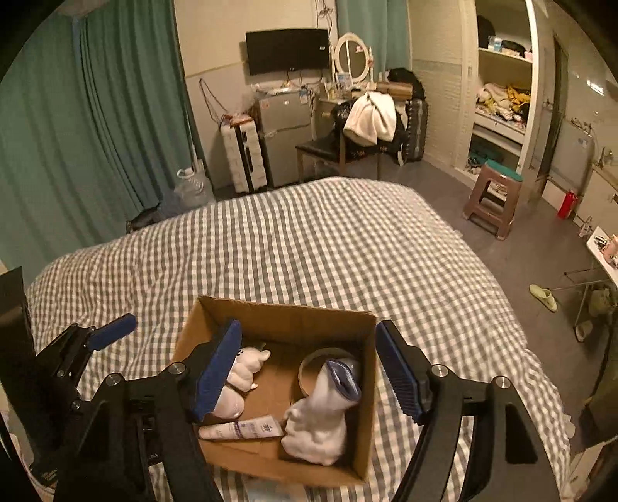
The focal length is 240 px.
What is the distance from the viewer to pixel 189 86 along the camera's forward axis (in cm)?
144.7

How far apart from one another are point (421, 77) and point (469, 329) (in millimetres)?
2677

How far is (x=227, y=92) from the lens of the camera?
160.9cm

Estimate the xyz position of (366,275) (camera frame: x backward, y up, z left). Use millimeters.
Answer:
(-406, -29, -100)

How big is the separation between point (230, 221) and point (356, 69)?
2.238 m

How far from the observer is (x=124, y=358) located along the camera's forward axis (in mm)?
302

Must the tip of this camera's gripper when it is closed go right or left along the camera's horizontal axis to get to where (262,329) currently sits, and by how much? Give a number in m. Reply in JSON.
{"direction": "left", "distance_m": 0.063}

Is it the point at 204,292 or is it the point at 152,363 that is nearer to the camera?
the point at 152,363

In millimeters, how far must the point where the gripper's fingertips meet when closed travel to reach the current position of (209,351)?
58

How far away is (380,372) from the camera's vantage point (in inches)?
11.49

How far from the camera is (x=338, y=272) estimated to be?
1.356ft

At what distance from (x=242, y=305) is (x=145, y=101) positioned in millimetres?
2236

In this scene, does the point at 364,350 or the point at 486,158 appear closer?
the point at 364,350

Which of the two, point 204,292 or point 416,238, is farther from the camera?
point 416,238

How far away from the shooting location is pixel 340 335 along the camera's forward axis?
0.945ft

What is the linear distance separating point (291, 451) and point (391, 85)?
7.950 ft

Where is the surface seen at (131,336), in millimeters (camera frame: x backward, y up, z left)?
(-332, -143, 329)

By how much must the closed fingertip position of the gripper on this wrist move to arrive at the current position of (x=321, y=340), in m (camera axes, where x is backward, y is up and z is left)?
(-0.175, -0.071, -0.015)

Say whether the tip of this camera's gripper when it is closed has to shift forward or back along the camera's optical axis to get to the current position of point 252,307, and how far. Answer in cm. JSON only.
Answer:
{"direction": "forward", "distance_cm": 14.1}

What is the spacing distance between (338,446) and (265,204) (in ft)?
1.636

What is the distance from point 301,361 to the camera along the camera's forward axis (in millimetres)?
313

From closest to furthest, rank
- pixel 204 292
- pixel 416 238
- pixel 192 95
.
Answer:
pixel 204 292 < pixel 416 238 < pixel 192 95

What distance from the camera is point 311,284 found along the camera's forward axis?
15.75 inches

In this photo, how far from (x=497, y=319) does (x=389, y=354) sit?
36.3 cm

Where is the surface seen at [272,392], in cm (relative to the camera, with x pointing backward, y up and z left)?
(-28.8, -18.2, 5.1)

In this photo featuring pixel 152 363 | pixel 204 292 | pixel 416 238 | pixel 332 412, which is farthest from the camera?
pixel 416 238

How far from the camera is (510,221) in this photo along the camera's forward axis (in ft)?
4.082
